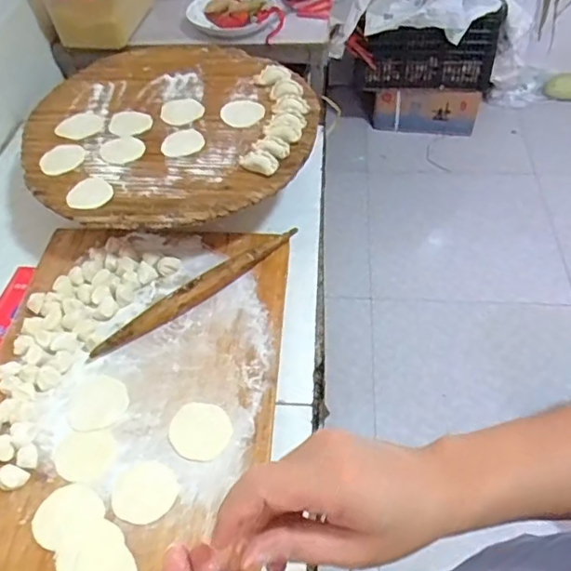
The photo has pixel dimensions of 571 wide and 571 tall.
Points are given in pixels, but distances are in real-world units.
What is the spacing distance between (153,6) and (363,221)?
953mm

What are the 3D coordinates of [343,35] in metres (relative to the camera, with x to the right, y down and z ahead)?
(0.208, -0.895, 2.034)

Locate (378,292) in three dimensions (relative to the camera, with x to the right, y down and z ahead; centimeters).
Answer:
(28.5, 2.1, 174.6)

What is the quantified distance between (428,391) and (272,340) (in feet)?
2.902

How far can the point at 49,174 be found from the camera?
844 millimetres

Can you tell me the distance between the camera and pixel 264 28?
130.0cm

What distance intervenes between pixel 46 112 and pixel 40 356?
45.4 centimetres

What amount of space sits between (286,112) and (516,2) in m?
1.575

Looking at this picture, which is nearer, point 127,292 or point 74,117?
point 127,292

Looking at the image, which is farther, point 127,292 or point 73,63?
point 73,63

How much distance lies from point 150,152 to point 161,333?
28.8cm

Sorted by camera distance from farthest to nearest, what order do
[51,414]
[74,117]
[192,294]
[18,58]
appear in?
[18,58], [74,117], [192,294], [51,414]

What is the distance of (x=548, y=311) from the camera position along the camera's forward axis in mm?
1656

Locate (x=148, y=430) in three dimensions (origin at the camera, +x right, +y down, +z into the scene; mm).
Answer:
(-162, 171, 672)

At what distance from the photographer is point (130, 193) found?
800 mm

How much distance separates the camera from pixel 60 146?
879 mm

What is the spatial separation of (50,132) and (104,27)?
451 millimetres

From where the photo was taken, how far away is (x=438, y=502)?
28.5cm

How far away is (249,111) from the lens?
0.946 meters

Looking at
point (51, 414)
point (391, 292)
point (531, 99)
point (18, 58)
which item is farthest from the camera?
point (531, 99)

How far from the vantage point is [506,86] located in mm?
2285

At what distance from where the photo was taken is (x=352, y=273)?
1.793 meters

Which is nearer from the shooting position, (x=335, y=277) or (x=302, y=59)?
(x=302, y=59)
